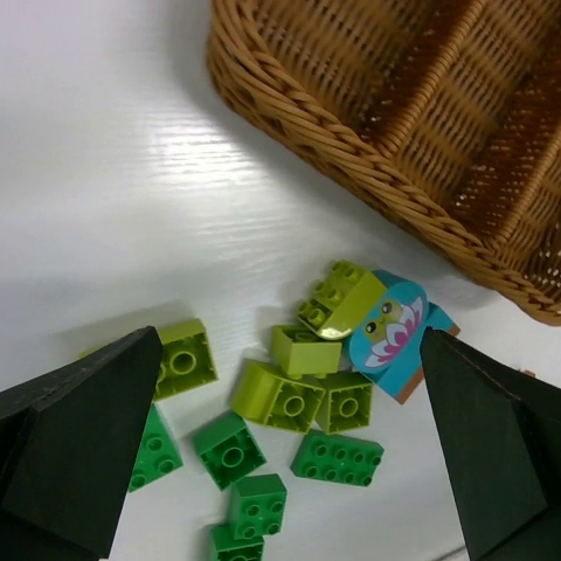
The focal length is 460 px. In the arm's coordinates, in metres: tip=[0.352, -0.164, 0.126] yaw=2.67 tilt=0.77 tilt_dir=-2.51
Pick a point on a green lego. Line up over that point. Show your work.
Green lego: at (343, 298)
Where the gripper would land: (209, 275)
Gap right in the image ≈ 0.070 m
Gap up in the image ≈ -0.015 m
Image right, in the arm's axes = (cos(yaw), sin(yaw)) = (cos(2.67), sin(2.67)) = (-0.891, 0.454)
Image up, in the arm's axes = (-sin(yaw), cos(yaw)) = (-0.454, -0.891)
Move = gap right * image right + gap up * image up = 0.070 * (-0.891, 0.454) + (-0.015) * (-0.454, -0.891) = (-0.056, 0.045) m
Target = tip + move = (0.352, -0.164) + (-0.056, 0.045) = (0.296, -0.119) m
Length of the move = sqrt((-0.056)^2 + 0.045^2) = 0.072 m
Lined up to begin with (within 0.02 m)? 0.072 >= 0.02, so no
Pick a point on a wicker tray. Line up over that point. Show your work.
Wicker tray: at (508, 127)
Where the gripper would land: (209, 275)
Gap right in the image ≈ 0.191 m
Gap up in the image ≈ 0.085 m
Image right, in the arm's axes = (cos(yaw), sin(yaw)) = (cos(2.67), sin(2.67)) = (-0.891, 0.454)
Image up, in the arm's axes = (-sin(yaw), cos(yaw)) = (-0.454, -0.891)
Move = gap right * image right + gap up * image up = 0.191 * (-0.891, 0.454) + 0.085 * (-0.454, -0.891) = (-0.209, 0.011) m
Target = tip + move = (0.352, -0.164) + (-0.209, 0.011) = (0.143, -0.153) m
Length of the move = sqrt((-0.209)^2 + 0.011^2) = 0.209 m
Lined up to begin with (within 0.02 m)? 0.209 >= 0.02, so no
